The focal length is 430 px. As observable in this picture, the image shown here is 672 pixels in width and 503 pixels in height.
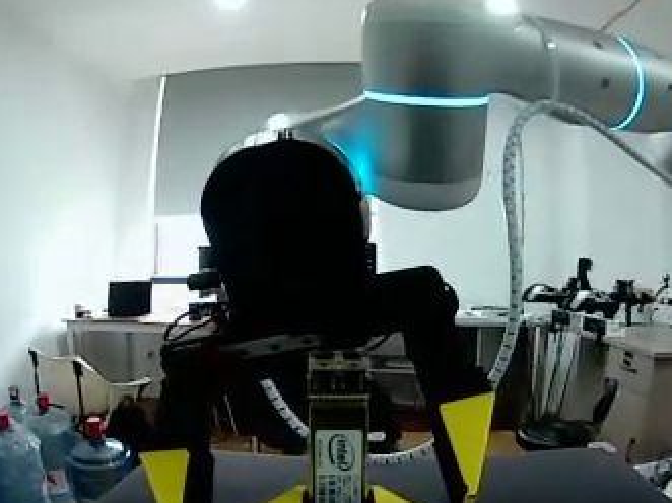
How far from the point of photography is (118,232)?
3.005 m

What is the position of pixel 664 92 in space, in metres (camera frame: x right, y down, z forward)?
(0.307, -0.171, 0.299)

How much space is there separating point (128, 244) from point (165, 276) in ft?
1.372

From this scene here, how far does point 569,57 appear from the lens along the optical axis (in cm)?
28.2

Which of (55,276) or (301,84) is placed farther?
(301,84)

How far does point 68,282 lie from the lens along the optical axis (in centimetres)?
236.7

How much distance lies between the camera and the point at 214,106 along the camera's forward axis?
3024 mm

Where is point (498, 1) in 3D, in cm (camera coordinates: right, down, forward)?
(87.7, -144.5, 197.2)

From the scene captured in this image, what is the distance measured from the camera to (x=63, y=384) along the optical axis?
1624 mm

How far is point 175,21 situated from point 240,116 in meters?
0.930

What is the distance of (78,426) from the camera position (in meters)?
1.583

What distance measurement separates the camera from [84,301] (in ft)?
8.314

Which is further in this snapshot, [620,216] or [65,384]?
[620,216]

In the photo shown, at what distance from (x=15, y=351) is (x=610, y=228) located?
3.903 metres

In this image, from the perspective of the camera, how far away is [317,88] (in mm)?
2988

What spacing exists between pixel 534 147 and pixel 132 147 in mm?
3001

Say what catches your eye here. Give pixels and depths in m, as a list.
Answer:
- module (338, 441): 0.098 m

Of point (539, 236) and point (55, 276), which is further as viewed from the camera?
point (539, 236)
